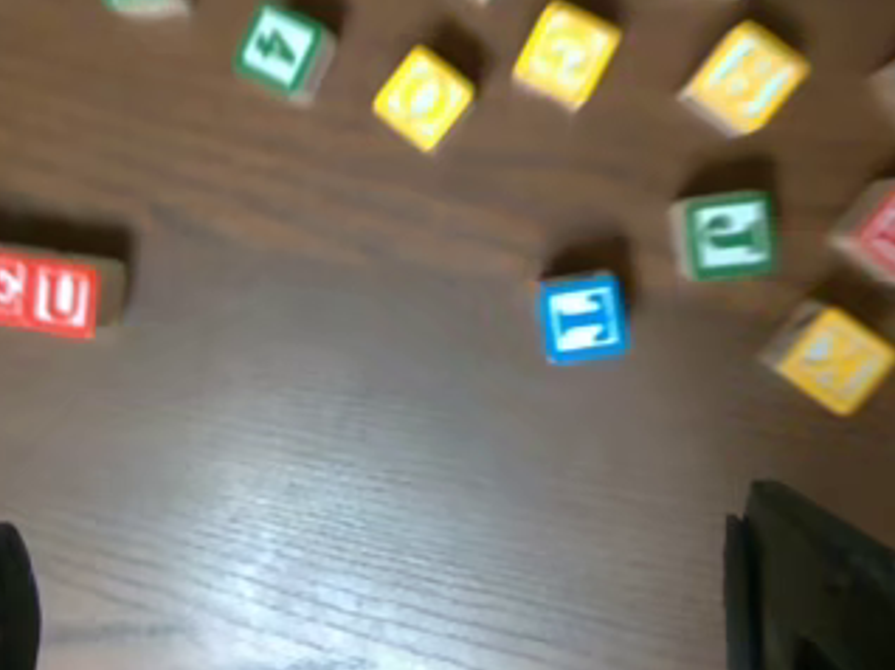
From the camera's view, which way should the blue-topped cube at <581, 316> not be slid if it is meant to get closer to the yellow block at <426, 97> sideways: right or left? right
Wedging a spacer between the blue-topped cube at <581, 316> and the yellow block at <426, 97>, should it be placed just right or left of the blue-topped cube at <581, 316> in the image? left
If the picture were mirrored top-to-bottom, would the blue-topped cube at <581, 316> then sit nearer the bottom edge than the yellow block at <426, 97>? no
